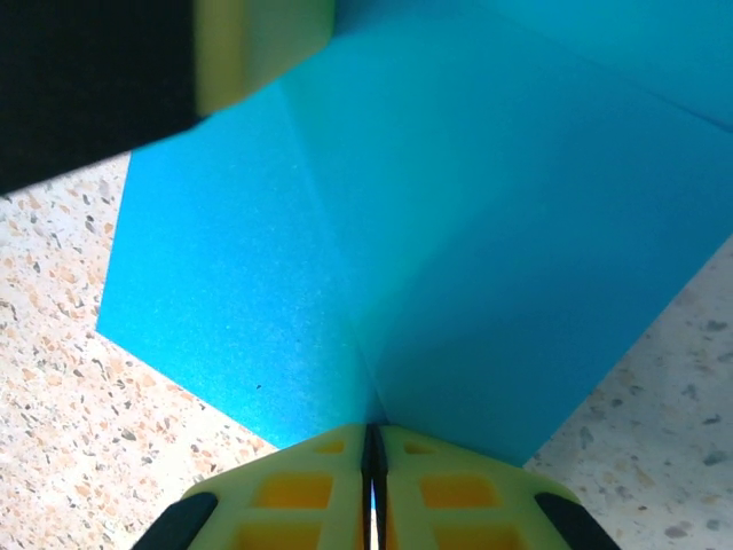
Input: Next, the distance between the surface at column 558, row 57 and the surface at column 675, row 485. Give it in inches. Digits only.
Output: 2.9
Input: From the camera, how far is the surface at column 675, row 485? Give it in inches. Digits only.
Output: 3.0
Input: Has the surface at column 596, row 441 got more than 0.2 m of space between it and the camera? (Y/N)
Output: N
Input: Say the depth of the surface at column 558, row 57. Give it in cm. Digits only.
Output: 6.3
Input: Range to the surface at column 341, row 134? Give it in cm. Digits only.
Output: 7.6
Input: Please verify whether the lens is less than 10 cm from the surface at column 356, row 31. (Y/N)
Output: Y
